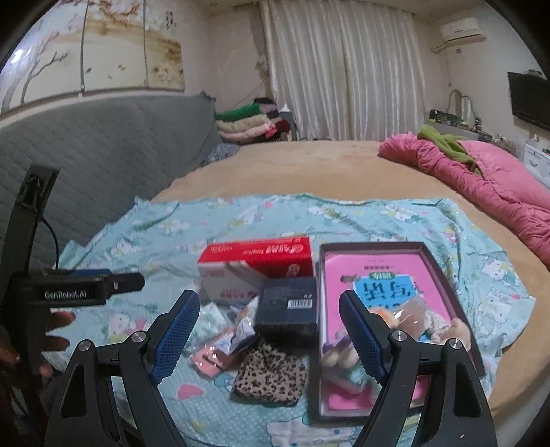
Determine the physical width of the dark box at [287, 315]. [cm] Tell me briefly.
About 7.3 cm across.
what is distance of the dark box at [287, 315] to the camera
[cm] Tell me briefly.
Somewhere near 23.5 cm.
